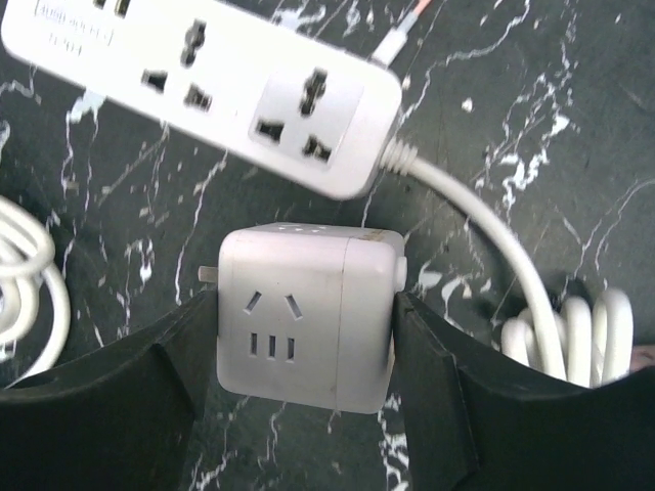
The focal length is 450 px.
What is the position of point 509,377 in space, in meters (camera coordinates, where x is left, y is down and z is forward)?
(-0.031, 0.023, 0.075)

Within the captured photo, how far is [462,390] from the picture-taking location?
7.6cm

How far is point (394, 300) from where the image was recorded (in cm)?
14.1

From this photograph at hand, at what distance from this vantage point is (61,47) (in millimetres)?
172

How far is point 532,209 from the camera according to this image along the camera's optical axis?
0.18 metres

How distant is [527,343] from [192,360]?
11.8 centimetres

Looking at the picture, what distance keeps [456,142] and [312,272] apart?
0.09m

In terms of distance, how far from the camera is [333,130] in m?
0.16

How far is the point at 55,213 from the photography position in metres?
0.21

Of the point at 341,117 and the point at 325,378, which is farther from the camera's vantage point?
the point at 341,117

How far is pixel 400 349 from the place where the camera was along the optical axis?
0.435 ft

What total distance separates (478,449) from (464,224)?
0.13 meters

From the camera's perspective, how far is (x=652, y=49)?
0.17 meters

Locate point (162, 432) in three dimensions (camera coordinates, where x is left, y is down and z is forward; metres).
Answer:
(0.037, 0.041, 0.098)

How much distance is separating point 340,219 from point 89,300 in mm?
130

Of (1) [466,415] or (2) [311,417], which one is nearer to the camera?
(1) [466,415]

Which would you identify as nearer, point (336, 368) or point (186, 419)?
point (186, 419)

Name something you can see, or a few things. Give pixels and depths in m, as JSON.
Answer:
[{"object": "white cube plug", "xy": [303, 343], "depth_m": 0.139}, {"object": "power strip", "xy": [201, 72], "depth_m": 0.166}]
